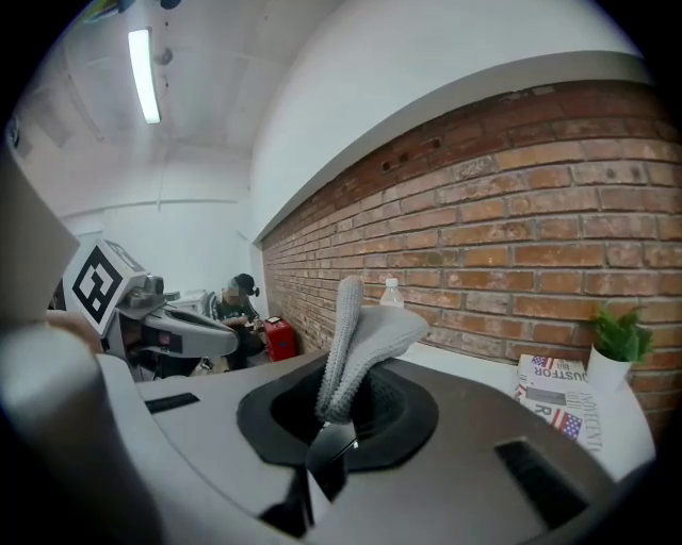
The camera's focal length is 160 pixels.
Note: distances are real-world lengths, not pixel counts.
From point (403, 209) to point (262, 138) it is seven feet.
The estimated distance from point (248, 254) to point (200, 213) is three feet.
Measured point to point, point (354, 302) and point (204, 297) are eight feet apart.
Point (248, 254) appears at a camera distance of eight feet.
